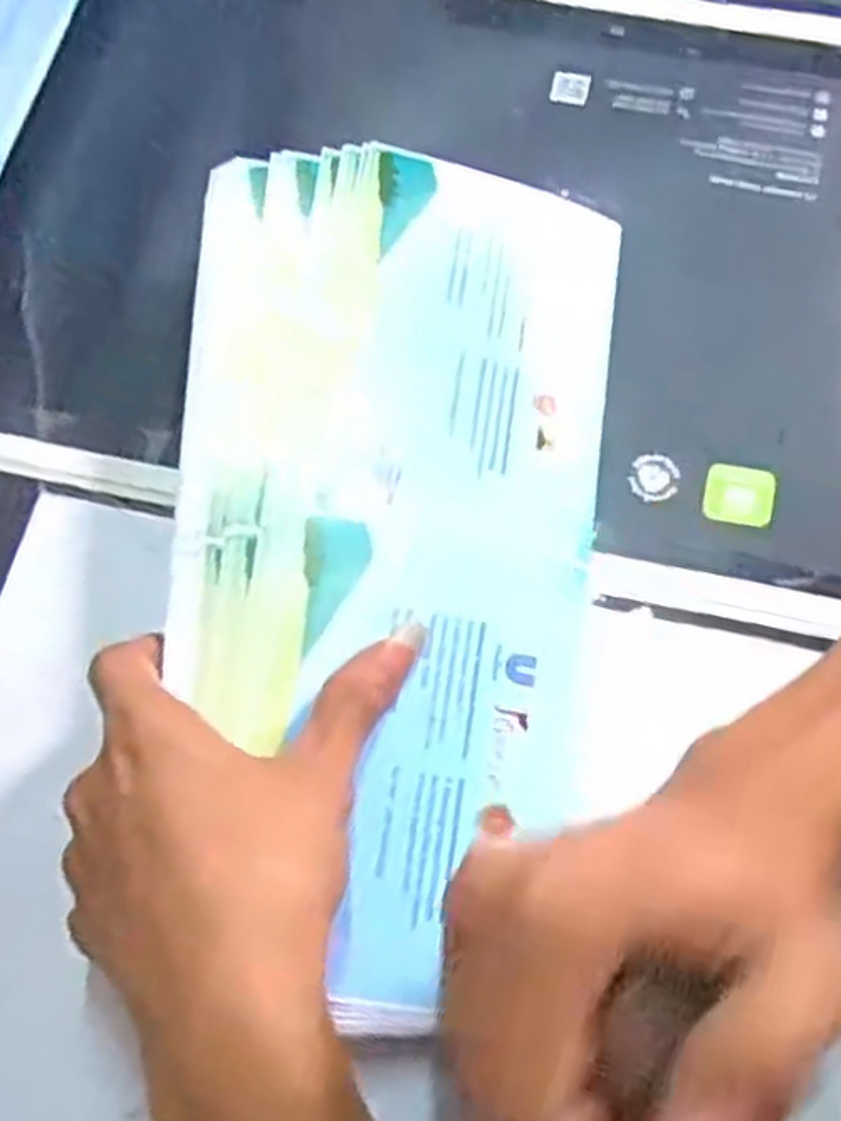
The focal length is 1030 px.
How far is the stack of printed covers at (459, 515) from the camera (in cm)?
36.7
